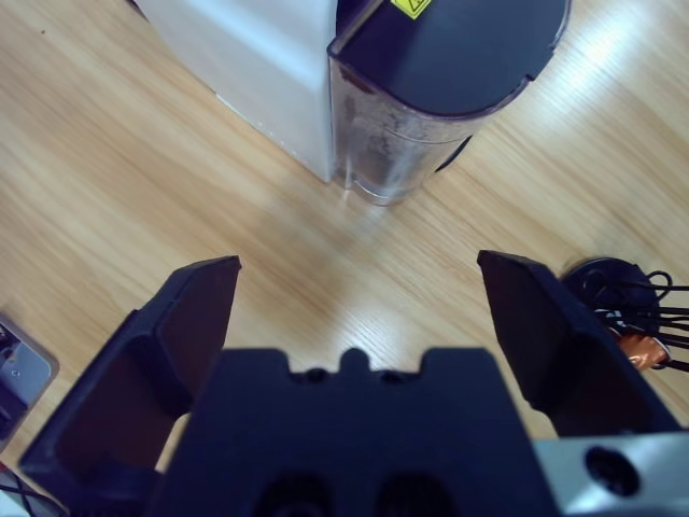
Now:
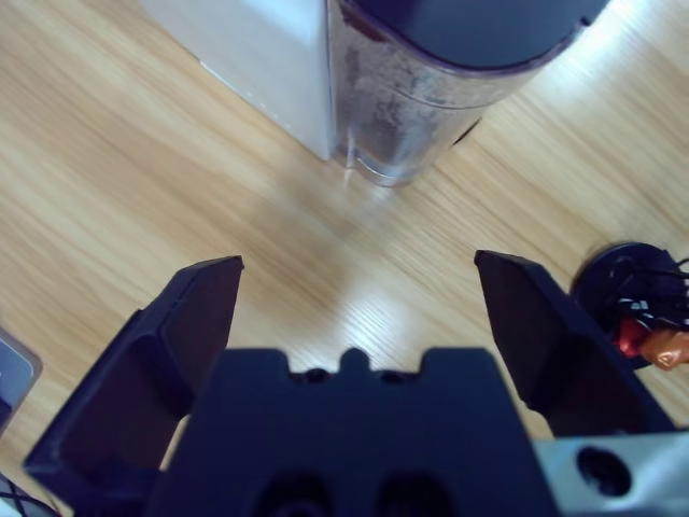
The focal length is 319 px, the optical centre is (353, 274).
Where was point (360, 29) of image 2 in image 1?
[355, 84]
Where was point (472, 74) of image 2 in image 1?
[440, 119]
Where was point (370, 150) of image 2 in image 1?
[366, 174]
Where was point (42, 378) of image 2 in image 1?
[58, 378]
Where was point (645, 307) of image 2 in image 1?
[619, 316]
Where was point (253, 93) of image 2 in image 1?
[263, 123]
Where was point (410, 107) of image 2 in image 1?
[396, 141]
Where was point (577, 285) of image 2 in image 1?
hidden
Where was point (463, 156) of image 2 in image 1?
[449, 180]
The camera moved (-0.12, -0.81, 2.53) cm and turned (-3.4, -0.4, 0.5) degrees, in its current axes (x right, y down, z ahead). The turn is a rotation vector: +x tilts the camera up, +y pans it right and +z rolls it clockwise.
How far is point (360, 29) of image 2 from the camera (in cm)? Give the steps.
Same point in image 1: (355, 84)
Lens distortion: small
Corrected for the turn = (355, 84) rotated by (3.4, 0.4, -0.5) degrees = (356, 57)
Parallax in y = 57 - 29 = 28 px
Pixels from centre = 57 - 274 = -217 px
Depth = (focal length * move down - pixels from centre * move ahead) / parallax = (319 * (-0.81) - (-217) * 2.53) / 28 = (-258.39 - (-549.01)) / 28 = 290.62 / 28 = 10.4 cm
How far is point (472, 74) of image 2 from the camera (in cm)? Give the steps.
Same point in image 1: (440, 119)
Lens distortion: small
Corrected for the turn = (440, 119) rotated by (3.4, 0.4, -0.5) degrees = (444, 94)
Parallax in x = 444 - 472 = -28 px
Pixels from centre = 444 - 353 = 91 px
Depth = (focal length * move right - pixels from centre * move ahead) / parallax = (319 * (-0.12) - 91 * 2.53) / (-28) = (-38.28 - 230.23) / (-28) = -268.51 / (-28) = 9.6 cm
